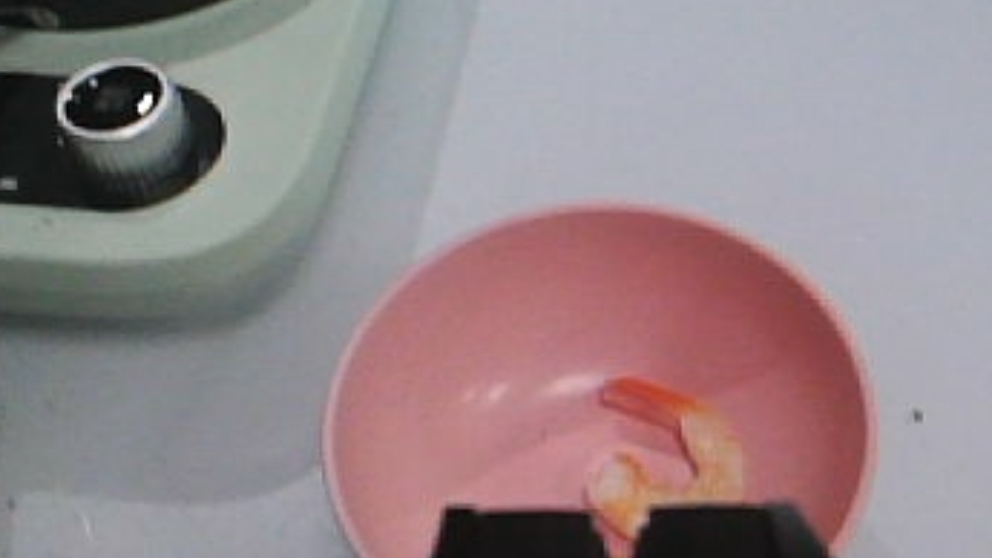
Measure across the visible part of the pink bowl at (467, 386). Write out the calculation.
Actual size ≈ 13.3 cm
Opposite edges: (325, 426), (858, 355)
Size in the image = √((858 - 325)² + (426 - 355)²) = 538 px
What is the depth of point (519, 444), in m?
0.388
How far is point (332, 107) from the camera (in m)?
0.425
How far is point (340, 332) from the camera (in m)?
0.436
